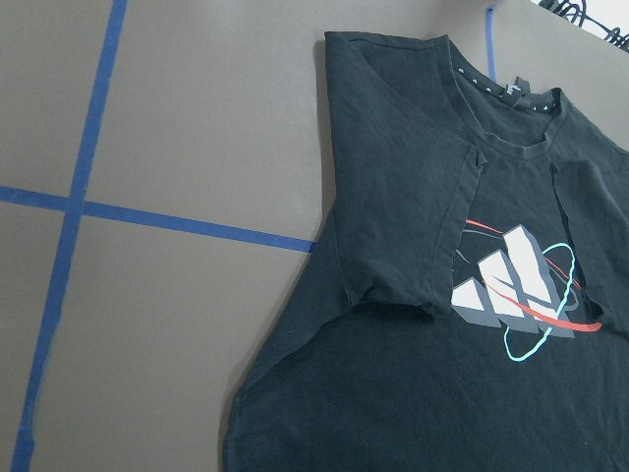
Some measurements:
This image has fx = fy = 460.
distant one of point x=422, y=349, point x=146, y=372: point x=422, y=349
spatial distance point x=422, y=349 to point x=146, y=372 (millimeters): 221
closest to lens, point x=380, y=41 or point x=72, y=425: point x=72, y=425
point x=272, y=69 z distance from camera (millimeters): 403
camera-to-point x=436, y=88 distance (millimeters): 481
